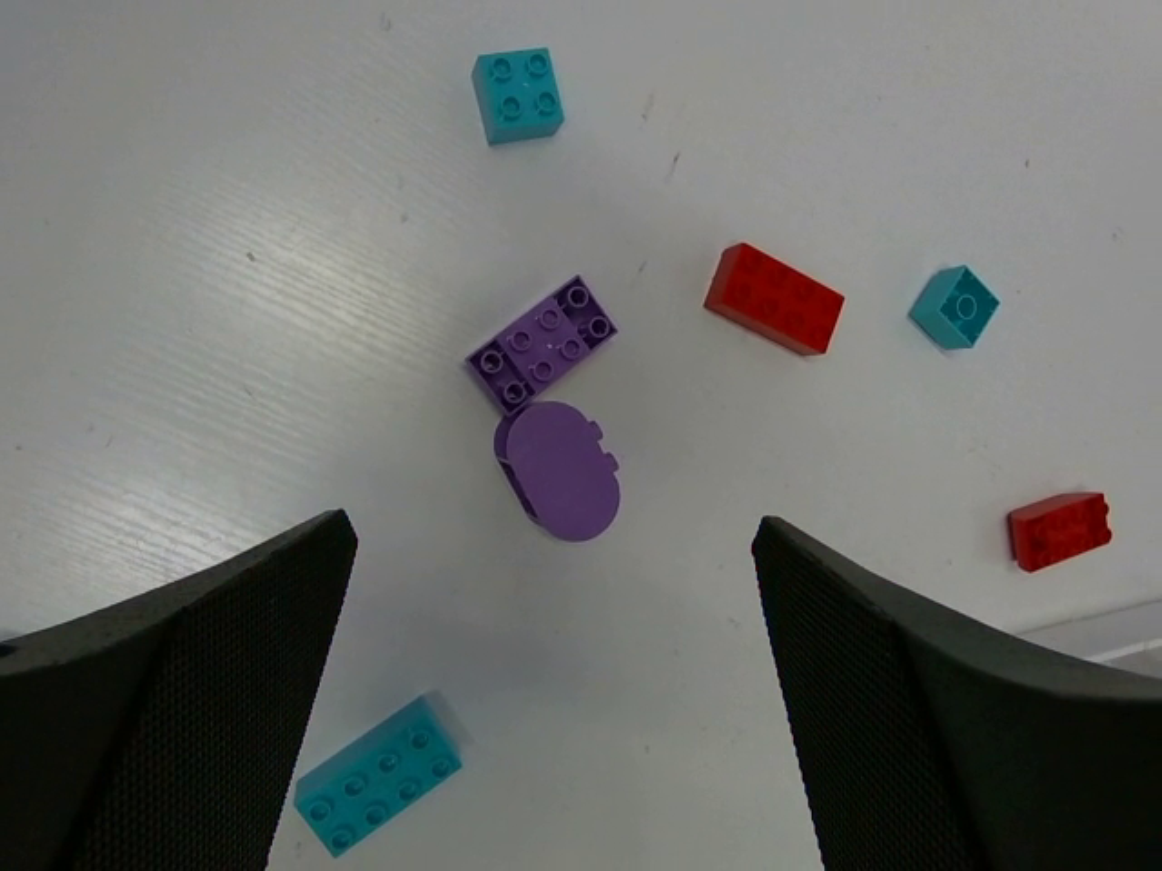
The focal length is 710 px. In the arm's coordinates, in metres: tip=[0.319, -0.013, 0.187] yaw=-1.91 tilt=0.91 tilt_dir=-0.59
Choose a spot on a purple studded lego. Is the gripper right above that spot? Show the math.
Purple studded lego: pixel (541, 343)
Going straight down, the gripper lands at: (447, 475)
Gap right in the picture: about 0.037 m
Gap up in the picture: about 0.058 m
Picture right, in the arm's axes = (cos(yaw), sin(yaw)) = (cos(-1.91), sin(-1.91)) = (-0.333, -0.943)
Picture up, in the arm's axes = (-sin(yaw), cos(yaw)) = (0.943, -0.333)
Move = gap right * picture right + gap up * picture up = 0.037 * (-0.333, -0.943) + 0.058 * (0.943, -0.333) = (0.042, -0.054) m
New position = tip + move = (0.319, -0.013) + (0.042, -0.054) = (0.361, -0.067) m
Length of the move = sqrt(0.042^2 + (-0.054)^2) = 0.068 m
Lined up (within 0.02 m)? 0.068 >= 0.02, so no
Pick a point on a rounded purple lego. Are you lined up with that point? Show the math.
Rounded purple lego: pixel (560, 472)
Going straight down, the gripper lands at: (447, 475)
Gap right in the picture: about 0.044 m
Gap up in the picture: about 0.003 m
Picture right, in the arm's axes = (cos(yaw), sin(yaw)) = (cos(-1.91), sin(-1.91)) = (-0.333, -0.943)
Picture up, in the arm's axes = (-sin(yaw), cos(yaw)) = (0.943, -0.333)
Move = gap right * picture right + gap up * picture up = 0.044 * (-0.333, -0.943) + 0.003 * (0.943, -0.333) = (-0.012, -0.042) m
New position = tip + move = (0.319, -0.013) + (-0.012, -0.042) = (0.307, -0.055) m
Length of the move = sqrt((-0.012)^2 + (-0.042)^2) = 0.044 m
Lined up (within 0.02 m)? 0.044 >= 0.02, so no
